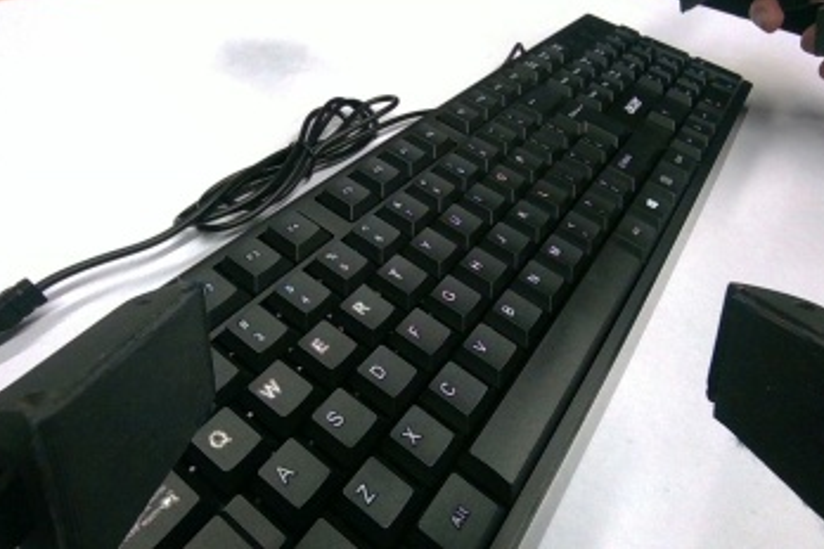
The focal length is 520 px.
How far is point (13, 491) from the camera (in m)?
0.05
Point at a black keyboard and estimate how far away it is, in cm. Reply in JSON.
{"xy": [427, 299], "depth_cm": 17.5}
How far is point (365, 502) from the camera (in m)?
0.13
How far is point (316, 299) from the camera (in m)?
0.17
